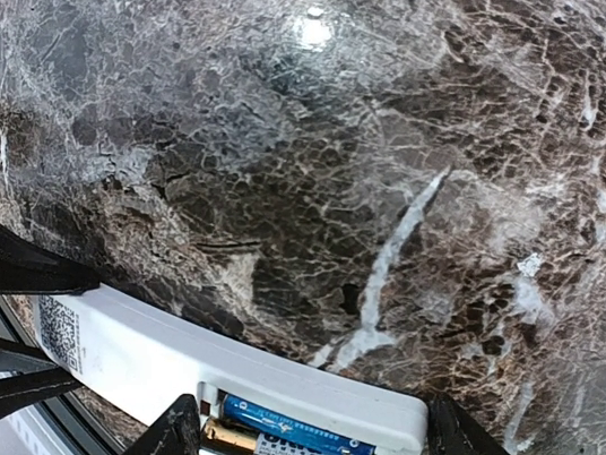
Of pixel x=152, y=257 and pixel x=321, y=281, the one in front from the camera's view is pixel x=321, y=281.
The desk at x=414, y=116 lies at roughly 0.09 m from the camera.
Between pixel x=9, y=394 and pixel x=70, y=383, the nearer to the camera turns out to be pixel x=9, y=394.
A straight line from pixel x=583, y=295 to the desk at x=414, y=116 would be 0.06 m long.
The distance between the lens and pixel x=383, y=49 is 0.09 m.
